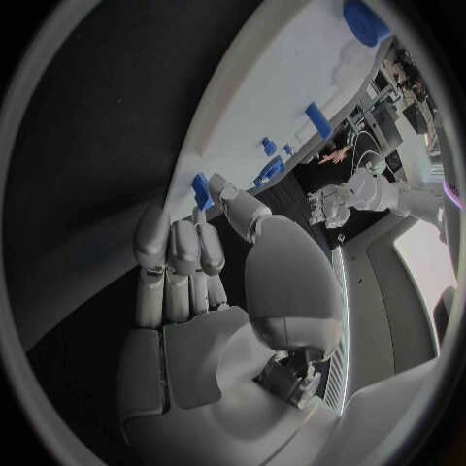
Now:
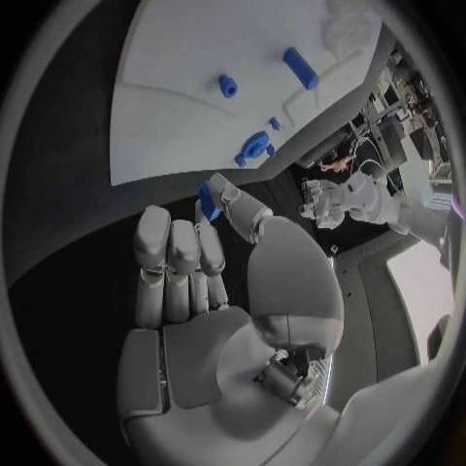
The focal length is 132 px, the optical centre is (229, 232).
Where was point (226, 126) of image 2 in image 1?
[253, 163]
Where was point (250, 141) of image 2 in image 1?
[268, 166]
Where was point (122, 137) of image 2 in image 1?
[178, 192]
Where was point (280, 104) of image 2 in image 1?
[293, 134]
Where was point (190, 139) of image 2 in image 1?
[226, 179]
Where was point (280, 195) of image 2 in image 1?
[284, 195]
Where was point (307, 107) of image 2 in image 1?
[313, 127]
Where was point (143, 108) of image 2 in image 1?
[200, 167]
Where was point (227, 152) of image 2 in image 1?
[249, 179]
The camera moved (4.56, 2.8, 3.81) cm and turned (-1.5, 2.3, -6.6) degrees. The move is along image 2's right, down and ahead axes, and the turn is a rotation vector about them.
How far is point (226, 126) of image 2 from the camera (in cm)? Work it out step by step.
Match in image 1: (253, 163)
Lens distortion: too large to triangulate
Depth ≈ 16.2 cm
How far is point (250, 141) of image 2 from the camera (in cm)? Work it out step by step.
Match in image 1: (268, 166)
Lens distortion: too large to triangulate
Depth ≈ 22.0 cm
